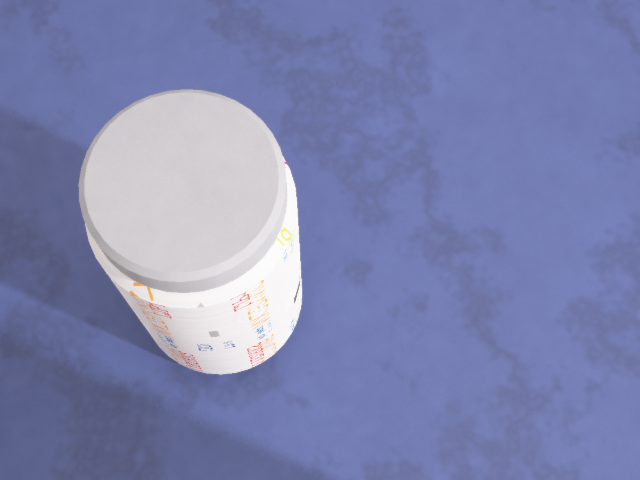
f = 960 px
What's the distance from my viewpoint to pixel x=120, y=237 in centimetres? 25.8
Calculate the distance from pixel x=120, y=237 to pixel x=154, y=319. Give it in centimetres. 4.6
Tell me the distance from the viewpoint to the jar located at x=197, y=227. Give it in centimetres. 25.9
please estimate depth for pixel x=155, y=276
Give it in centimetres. 25.6
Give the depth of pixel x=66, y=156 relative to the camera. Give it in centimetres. 40.0
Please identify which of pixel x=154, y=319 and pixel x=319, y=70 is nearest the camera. pixel x=154, y=319
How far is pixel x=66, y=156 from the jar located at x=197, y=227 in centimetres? 16.2
